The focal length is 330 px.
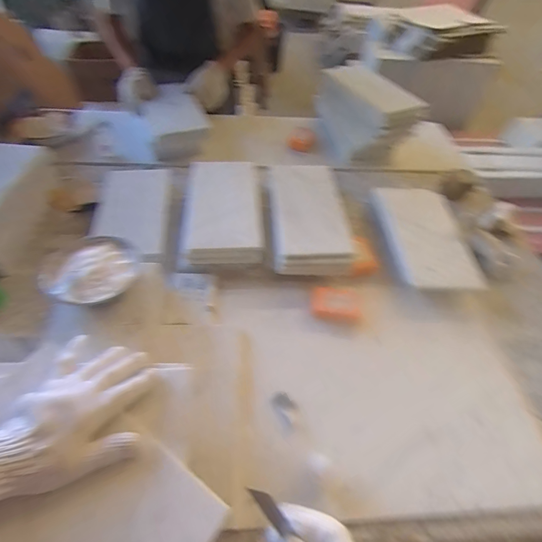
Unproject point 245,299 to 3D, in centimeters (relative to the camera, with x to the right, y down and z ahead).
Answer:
(-5.2, 5.9, 66.7)

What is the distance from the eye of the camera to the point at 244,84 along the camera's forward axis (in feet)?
6.68

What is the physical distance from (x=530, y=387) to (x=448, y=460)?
24.8cm

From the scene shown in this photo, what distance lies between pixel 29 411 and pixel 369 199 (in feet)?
2.68

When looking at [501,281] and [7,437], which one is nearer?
[7,437]

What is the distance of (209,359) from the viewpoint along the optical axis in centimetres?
56.2

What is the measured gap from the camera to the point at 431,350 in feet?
2.08

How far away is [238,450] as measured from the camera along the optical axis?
0.50 m

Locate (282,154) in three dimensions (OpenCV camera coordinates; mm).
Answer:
(37, -361, 1005)

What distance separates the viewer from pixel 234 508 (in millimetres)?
457

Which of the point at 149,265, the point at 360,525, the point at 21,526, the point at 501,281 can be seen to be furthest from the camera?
the point at 501,281

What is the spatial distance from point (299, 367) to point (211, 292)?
23.5cm

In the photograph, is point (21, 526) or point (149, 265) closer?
point (21, 526)

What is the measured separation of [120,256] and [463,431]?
65.4cm

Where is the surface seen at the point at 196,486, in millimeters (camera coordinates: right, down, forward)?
(-76, 220, 332)

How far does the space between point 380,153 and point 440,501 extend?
83.0 cm

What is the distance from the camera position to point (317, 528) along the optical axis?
28.6 cm

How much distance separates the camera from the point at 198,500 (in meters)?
0.33

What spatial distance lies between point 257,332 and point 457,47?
83.20 inches

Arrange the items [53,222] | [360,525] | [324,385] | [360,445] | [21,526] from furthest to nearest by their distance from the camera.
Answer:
[53,222], [324,385], [360,445], [360,525], [21,526]

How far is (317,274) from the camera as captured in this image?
0.68m

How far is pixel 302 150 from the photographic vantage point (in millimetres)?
1001

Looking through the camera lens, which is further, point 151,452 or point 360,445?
point 360,445
